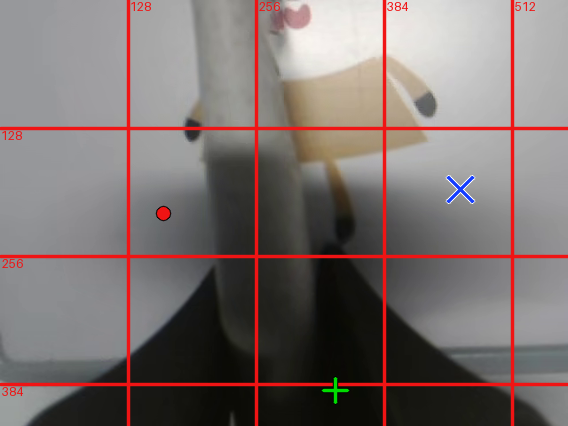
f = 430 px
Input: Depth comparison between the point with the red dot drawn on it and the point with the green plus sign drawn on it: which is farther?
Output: The point with the red dot drawn on it, by depth.
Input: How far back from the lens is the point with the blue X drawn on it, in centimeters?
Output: About 11.2 cm from the camera.
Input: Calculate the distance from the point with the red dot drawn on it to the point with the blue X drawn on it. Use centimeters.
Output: My estimate is 8.2 cm.
